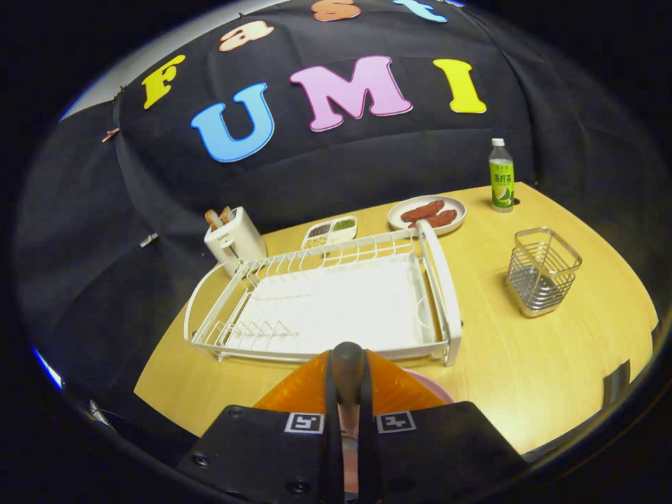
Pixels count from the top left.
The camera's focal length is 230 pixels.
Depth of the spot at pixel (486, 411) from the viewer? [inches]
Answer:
5.8 in
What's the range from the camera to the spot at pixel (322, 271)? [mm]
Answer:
498 mm
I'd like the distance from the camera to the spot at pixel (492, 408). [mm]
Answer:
148 mm
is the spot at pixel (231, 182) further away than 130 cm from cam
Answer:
no
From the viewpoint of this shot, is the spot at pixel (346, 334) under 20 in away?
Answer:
yes
